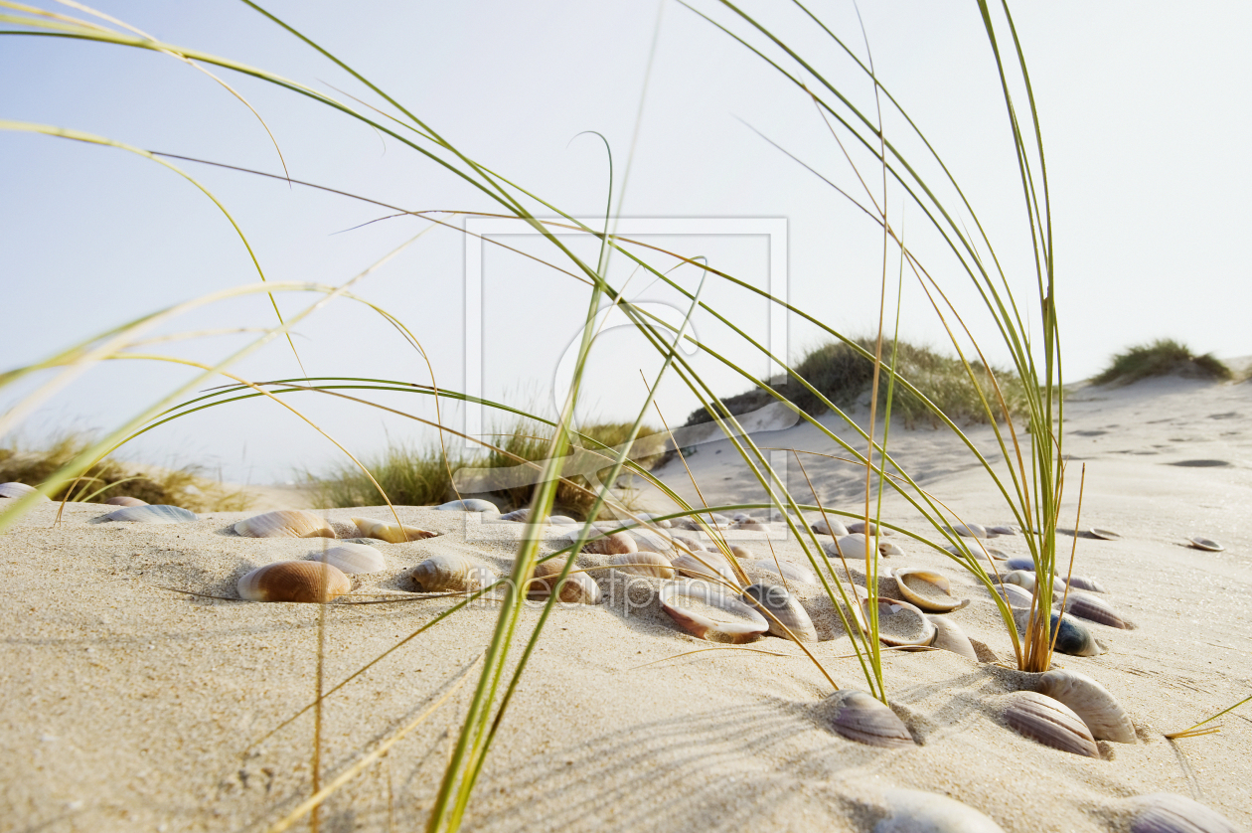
<question>How far into the scene is the clam shell at (932, 814), counting from the camera? A rough figure will do.</question>
<answer>Approx. 0.28 m</answer>
<question>Quick one: depth of the seashell at (293, 583)? A rough figure will do.</question>
<answer>Approx. 0.40 m</answer>
<question>Checking: how far is the clam shell at (932, 814) from the seashell at (293, 583)? A rough figure will do.</question>
<answer>Approx. 0.31 m</answer>
